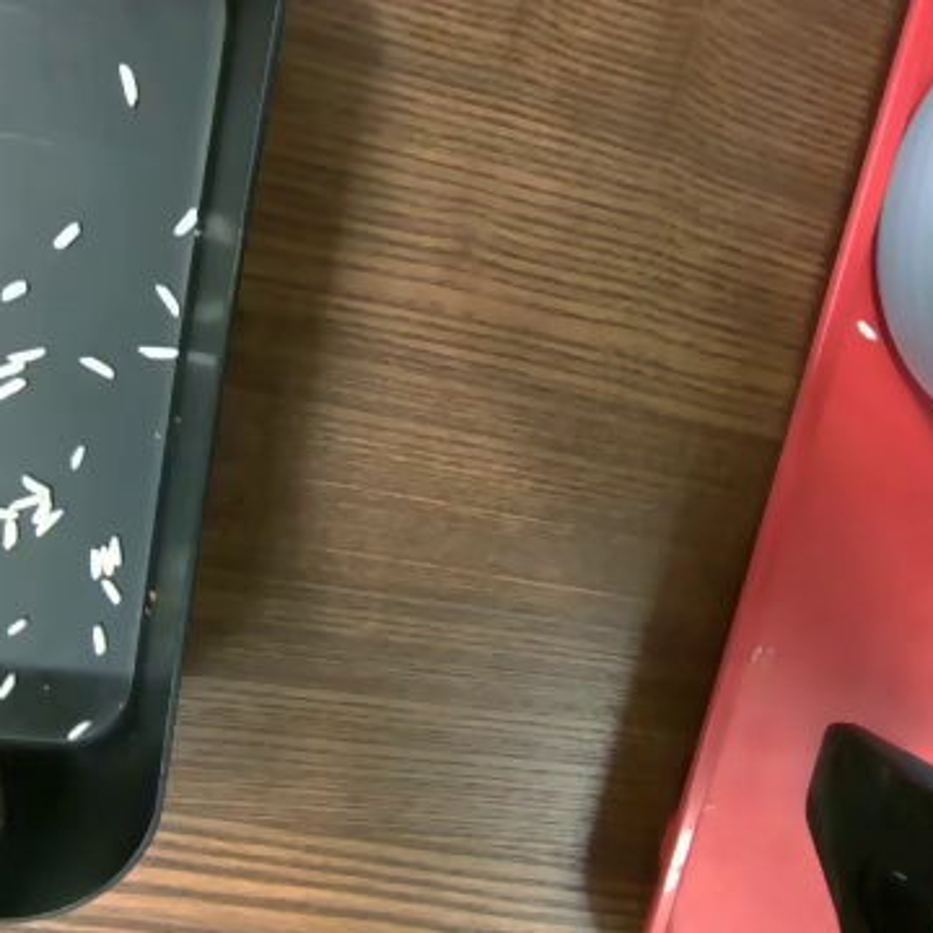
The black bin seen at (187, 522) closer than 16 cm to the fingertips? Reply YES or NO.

YES

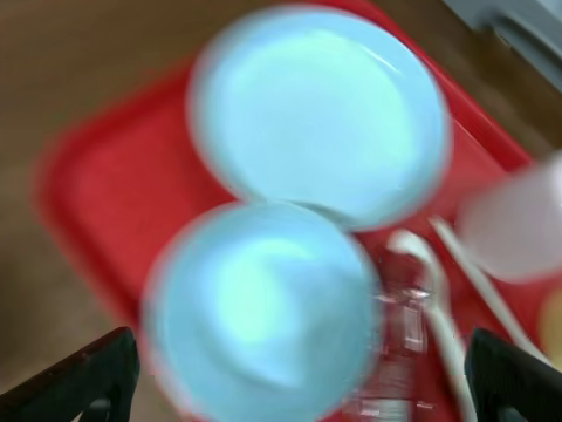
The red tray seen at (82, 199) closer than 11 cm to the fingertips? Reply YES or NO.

NO

